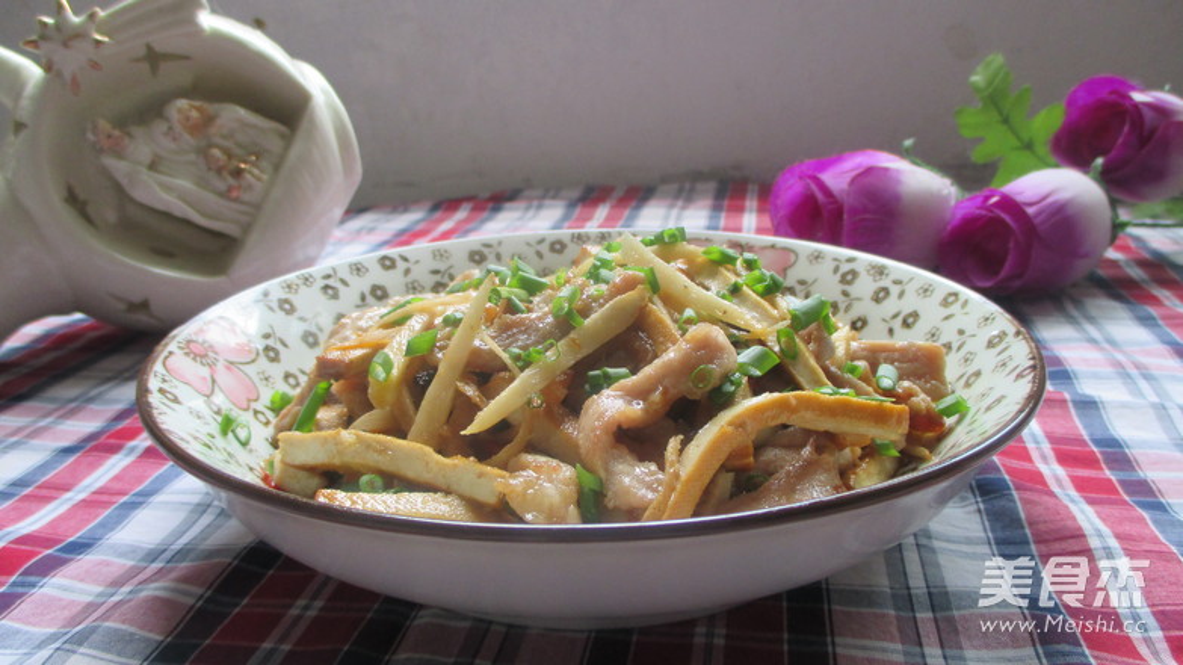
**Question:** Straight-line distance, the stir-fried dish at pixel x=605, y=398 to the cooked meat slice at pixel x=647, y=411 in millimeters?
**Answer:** 11 millimetres

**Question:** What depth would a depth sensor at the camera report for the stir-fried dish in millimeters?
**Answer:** 264 millimetres

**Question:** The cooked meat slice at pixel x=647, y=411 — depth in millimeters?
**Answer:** 264 millimetres

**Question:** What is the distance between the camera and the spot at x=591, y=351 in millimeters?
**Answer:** 287 millimetres

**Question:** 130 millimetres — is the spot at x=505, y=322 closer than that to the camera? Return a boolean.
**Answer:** False

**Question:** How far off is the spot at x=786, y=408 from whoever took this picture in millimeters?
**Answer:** 254 millimetres

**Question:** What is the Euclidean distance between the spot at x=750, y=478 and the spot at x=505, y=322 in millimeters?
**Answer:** 82 millimetres

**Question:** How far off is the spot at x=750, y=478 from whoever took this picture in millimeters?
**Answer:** 262 millimetres

